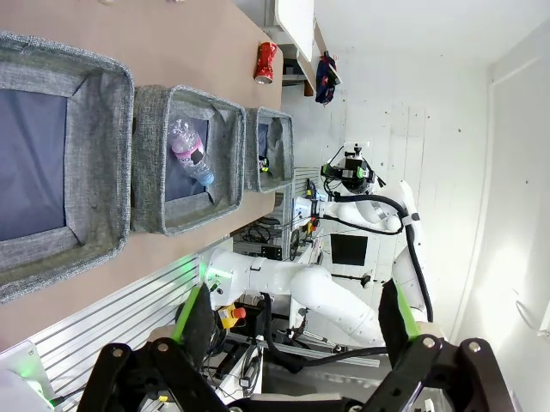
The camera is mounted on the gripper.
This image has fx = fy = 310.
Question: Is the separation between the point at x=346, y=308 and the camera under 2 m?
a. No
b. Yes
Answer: b. Yes

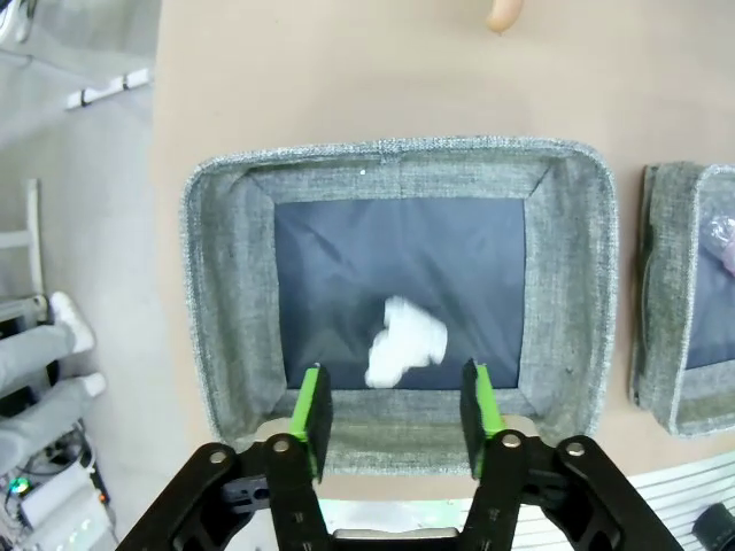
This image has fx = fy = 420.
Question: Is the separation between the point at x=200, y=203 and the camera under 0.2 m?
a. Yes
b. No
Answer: b. No

